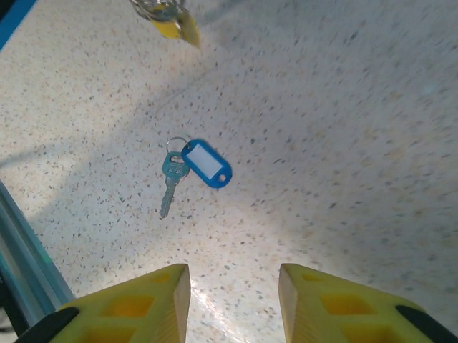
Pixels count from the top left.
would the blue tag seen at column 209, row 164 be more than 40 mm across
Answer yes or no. No
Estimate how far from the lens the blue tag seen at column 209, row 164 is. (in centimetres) 21.6 cm
